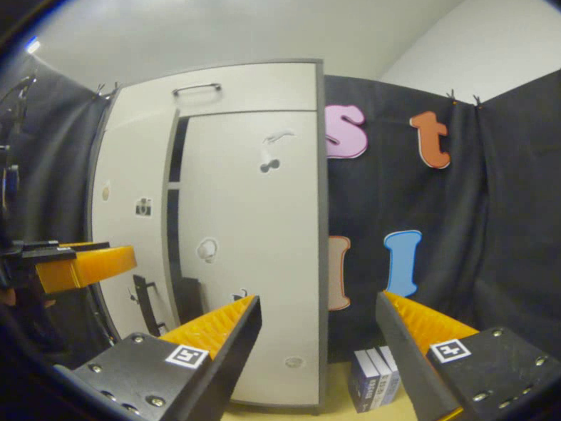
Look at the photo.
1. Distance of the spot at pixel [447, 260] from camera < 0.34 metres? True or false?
false
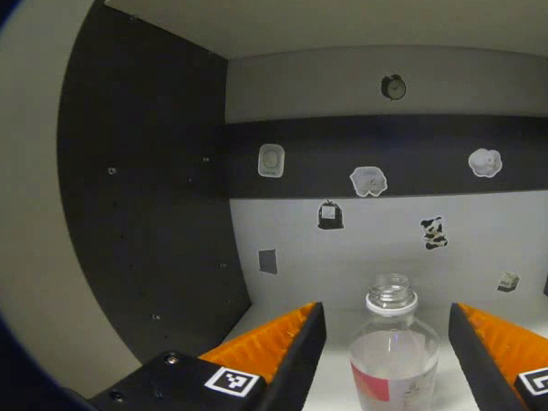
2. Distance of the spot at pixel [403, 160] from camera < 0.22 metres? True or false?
false
